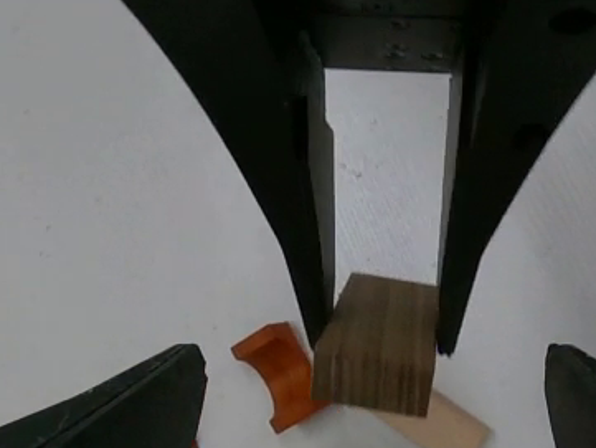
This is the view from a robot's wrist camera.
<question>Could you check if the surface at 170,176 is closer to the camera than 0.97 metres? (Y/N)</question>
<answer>Y</answer>
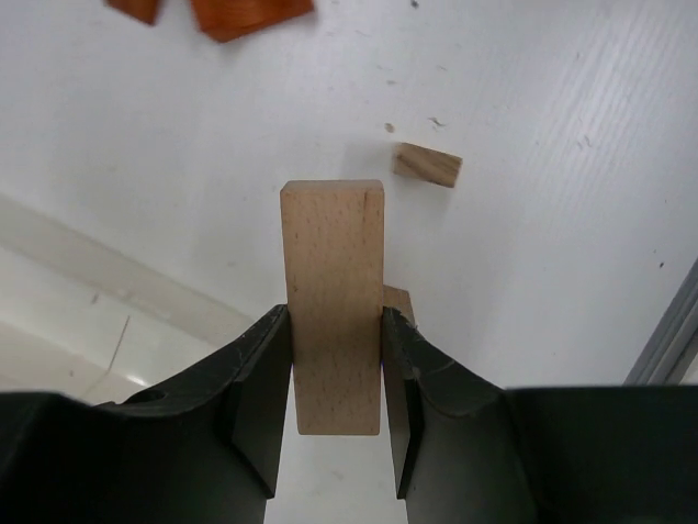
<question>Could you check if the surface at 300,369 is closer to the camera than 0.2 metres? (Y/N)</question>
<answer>Y</answer>
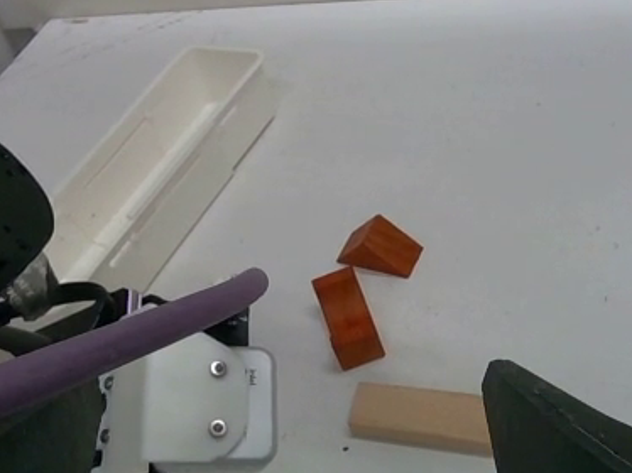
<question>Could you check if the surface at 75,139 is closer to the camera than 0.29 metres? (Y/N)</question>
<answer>N</answer>
